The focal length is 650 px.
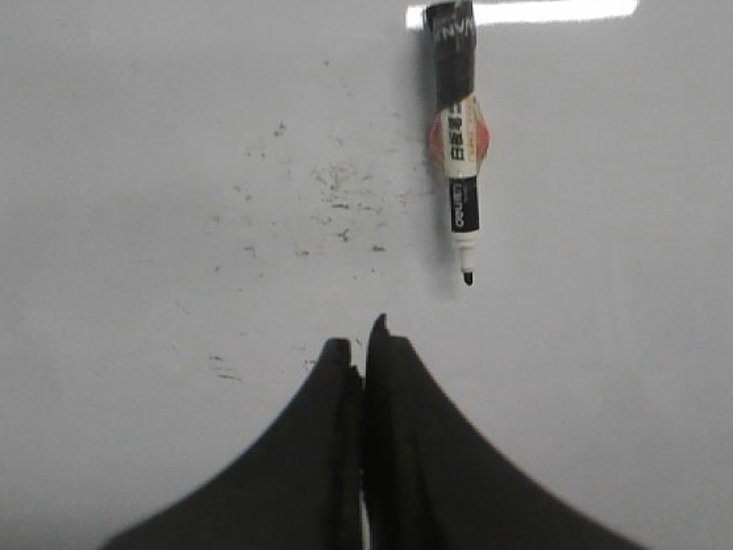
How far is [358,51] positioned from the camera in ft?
1.01

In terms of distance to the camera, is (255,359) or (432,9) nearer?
(432,9)

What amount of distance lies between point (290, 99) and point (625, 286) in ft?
0.67

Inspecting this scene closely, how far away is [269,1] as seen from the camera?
300mm

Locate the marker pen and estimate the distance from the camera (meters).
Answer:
(455, 136), 0.297 meters

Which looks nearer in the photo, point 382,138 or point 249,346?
point 382,138

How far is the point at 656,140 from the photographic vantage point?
32.4cm

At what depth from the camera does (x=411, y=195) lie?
1.094 feet

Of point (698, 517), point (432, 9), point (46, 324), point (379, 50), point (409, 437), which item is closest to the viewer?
point (409, 437)

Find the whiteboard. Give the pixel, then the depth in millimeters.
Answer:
(107, 149), 324 millimeters

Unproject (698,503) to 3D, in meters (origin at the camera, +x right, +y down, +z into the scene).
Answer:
(0.200, 0.137, 0.401)

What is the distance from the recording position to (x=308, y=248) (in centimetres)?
34.3

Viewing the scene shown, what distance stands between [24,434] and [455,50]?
0.32 m

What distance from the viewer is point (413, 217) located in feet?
1.11

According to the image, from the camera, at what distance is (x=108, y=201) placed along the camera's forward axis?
333 mm

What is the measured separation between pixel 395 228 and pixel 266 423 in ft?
0.45

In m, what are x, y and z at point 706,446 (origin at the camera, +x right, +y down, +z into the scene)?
(0.198, 0.100, 0.387)

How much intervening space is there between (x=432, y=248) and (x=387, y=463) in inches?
10.23

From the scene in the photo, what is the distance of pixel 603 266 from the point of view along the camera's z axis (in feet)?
1.14
